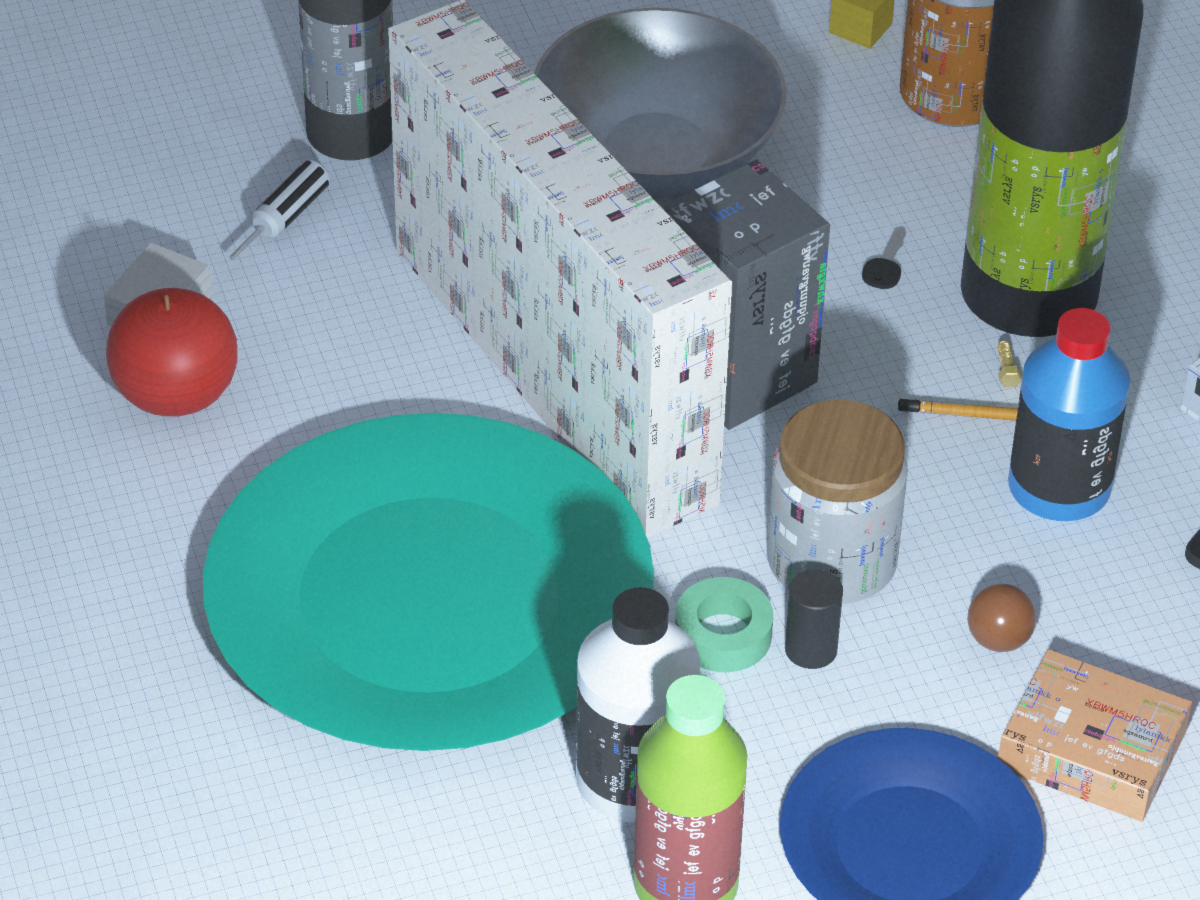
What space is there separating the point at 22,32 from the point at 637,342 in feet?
2.062

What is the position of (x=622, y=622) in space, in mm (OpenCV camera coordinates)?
(12, 91, 1911)

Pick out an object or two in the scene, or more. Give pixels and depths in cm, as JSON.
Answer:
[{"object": "bottle", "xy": [690, 798], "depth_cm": 187.3}, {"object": "screwdriver", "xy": [287, 202], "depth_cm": 231.3}]

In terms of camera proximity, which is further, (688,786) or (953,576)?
(953,576)

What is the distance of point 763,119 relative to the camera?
2361 millimetres

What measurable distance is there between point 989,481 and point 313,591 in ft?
1.360

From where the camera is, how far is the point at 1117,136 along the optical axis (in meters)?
2.170

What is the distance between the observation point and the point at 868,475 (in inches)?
80.38

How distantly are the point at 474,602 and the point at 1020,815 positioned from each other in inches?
13.58

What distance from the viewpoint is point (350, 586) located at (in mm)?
2110

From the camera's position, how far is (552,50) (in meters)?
2.371

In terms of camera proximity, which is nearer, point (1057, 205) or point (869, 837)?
point (869, 837)

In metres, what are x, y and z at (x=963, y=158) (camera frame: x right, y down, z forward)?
(0.240, -0.193, 2.382)

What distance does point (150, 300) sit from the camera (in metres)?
2.176

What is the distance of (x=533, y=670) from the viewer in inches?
81.23

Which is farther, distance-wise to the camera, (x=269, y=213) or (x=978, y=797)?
(x=269, y=213)

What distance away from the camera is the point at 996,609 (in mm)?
2061

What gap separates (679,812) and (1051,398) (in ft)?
1.236
